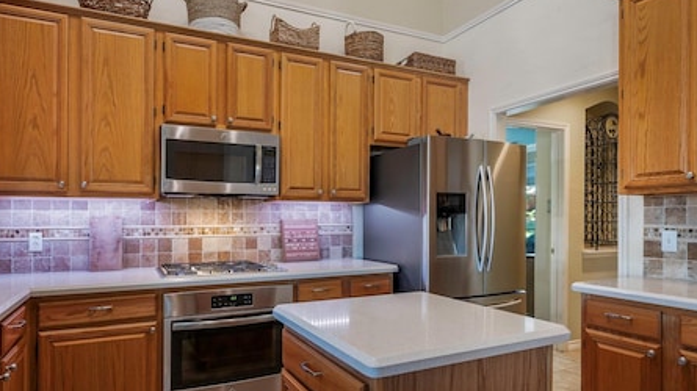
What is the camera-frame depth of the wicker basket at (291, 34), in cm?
305.4
